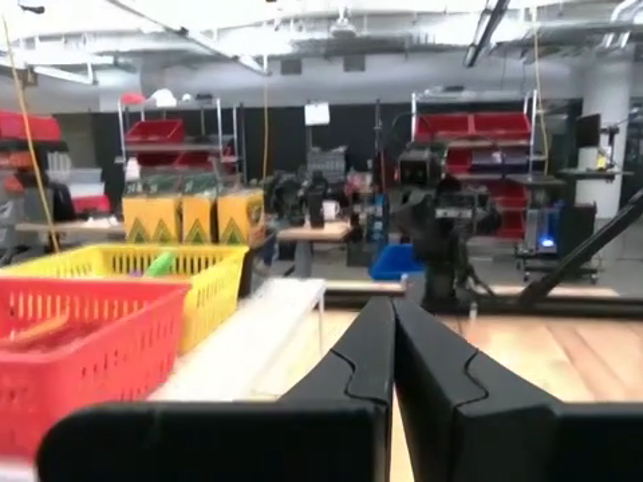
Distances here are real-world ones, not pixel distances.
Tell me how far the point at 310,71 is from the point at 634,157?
130.99 inches

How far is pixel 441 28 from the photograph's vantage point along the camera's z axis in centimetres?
431.6

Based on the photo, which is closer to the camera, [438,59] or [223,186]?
[223,186]

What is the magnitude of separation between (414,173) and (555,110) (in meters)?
4.225

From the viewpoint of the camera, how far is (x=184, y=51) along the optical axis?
15.879ft

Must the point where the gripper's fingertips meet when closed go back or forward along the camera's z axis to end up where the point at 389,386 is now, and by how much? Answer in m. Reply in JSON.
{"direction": "back", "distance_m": 0.042}

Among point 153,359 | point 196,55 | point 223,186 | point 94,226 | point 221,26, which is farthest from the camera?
point 196,55

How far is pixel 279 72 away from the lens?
4.777 m

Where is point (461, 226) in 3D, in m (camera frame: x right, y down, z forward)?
(0.196, -0.020, 0.594)

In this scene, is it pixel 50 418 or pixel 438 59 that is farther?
pixel 438 59

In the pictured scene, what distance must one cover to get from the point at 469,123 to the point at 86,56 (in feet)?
13.482

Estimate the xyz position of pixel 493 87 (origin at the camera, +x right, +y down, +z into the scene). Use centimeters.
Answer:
(180.0, -160.2, 440.4)

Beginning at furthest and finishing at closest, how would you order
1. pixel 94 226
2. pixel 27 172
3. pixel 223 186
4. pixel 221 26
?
pixel 221 26, pixel 27 172, pixel 94 226, pixel 223 186

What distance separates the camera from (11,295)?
0.305m

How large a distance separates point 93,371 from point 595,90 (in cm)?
513.1

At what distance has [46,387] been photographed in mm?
180

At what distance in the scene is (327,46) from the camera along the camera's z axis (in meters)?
4.580

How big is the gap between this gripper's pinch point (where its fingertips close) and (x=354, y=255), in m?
2.134

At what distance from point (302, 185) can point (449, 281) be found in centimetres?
169.5

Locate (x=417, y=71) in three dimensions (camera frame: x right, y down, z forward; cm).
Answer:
(102.0, -179.6, 454.0)

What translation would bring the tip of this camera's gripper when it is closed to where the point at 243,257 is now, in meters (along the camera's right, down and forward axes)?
(-0.086, -0.005, 0.276)

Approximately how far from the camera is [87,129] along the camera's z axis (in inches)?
192.21

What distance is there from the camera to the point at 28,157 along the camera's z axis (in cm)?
258.2

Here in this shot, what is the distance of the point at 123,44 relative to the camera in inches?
189.53

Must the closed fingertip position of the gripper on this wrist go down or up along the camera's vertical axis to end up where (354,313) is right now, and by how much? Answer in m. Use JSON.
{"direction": "down", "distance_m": 0.109}

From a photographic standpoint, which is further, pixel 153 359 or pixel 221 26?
pixel 221 26

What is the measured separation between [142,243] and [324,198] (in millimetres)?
1984
